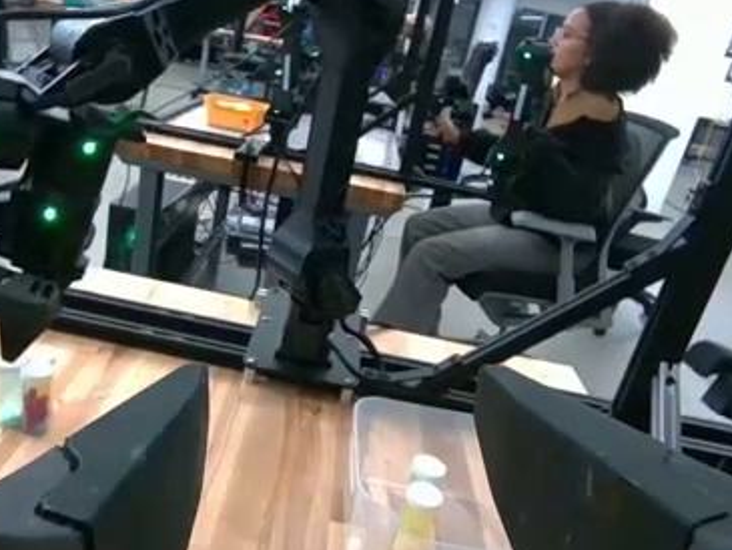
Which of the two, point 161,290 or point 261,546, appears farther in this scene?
point 161,290

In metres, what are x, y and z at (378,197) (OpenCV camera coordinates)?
(0.025, -0.192, 1.642)

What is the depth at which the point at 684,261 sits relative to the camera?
0.65 meters

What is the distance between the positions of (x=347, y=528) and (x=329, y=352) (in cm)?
22.7

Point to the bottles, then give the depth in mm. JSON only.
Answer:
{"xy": [25, 394], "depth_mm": 511}

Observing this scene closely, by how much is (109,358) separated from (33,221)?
0.827ft

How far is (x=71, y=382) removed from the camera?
59.8cm

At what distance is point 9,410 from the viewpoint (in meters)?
0.52

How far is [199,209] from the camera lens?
8.203 feet

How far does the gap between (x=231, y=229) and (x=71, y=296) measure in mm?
2048

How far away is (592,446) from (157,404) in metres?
0.05

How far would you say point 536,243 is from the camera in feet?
5.39

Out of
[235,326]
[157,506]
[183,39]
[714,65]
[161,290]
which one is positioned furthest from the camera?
[714,65]

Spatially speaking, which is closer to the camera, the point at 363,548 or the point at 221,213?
the point at 363,548

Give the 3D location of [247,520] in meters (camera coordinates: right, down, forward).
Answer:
(-0.093, 0.191, 0.494)

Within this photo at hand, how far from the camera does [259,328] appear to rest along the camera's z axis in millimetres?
742

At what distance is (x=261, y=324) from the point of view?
75.3cm

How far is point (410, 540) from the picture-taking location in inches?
18.43

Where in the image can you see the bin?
(382, 490)
